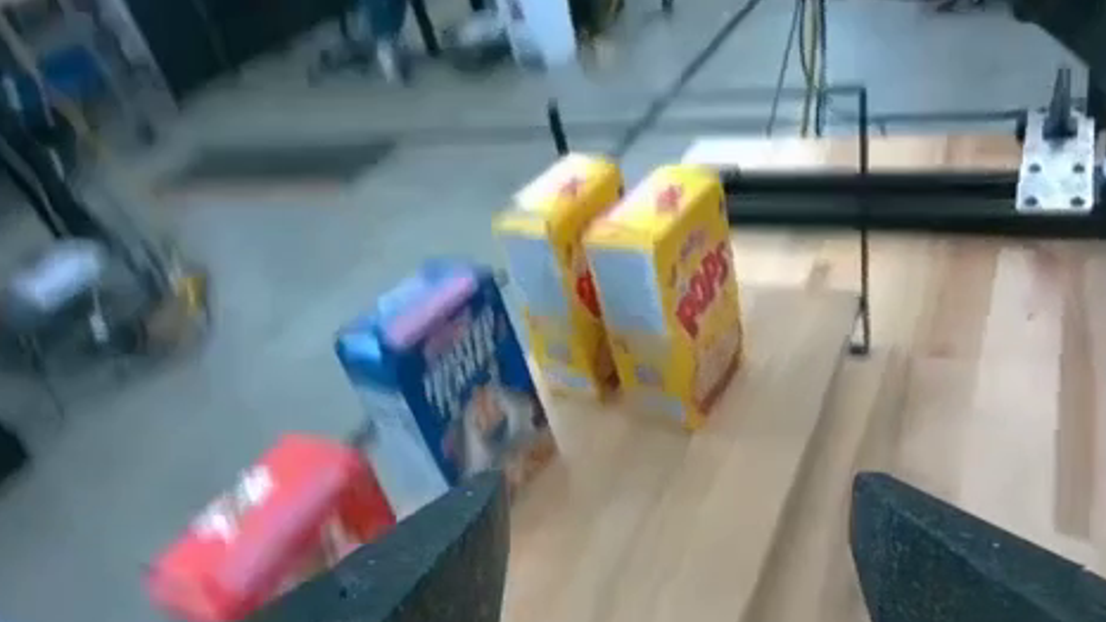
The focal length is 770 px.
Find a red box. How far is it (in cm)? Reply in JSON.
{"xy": [302, 509], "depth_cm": 26.2}
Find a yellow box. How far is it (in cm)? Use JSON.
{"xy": [660, 243], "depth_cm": 35.9}
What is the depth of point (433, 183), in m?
3.137
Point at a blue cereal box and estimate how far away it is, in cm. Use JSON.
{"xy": [433, 359], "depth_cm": 34.7}
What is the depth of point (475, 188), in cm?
300.5
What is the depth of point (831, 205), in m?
0.648
